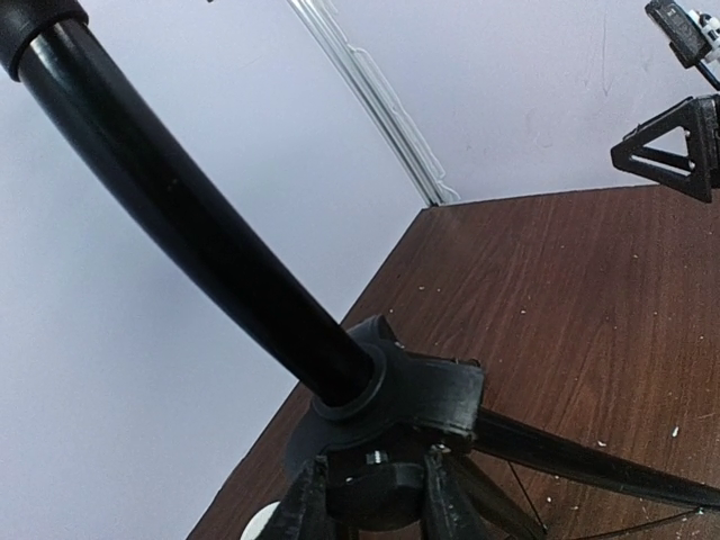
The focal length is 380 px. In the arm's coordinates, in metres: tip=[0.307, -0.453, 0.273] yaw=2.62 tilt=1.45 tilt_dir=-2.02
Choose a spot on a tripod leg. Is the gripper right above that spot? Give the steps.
Tripod leg: pixel (509, 439)
Where the gripper would land: (374, 474)
Offset right in the picture ≈ 0.033 m
Offset up in the picture ≈ 0.010 m
Picture right, in the arm's axes = (cos(yaw), sin(yaw)) = (cos(2.62), sin(2.62)) = (-0.867, 0.498)
Picture up, in the arm's axes = (-sin(yaw), cos(yaw)) = (-0.498, -0.867)
Move = offset right · picture right + offset up · picture up = 0.033 · (-0.867, 0.498) + 0.010 · (-0.498, -0.867) = (-0.034, 0.008) m
Goal = tip + move = (0.307, -0.453) + (-0.034, 0.008) = (0.273, -0.445) m
Distance to move = √((-0.034)² + 0.008²) = 0.035 m
Lined up (within 0.02 m)? 0.035 ≥ 0.02, so no
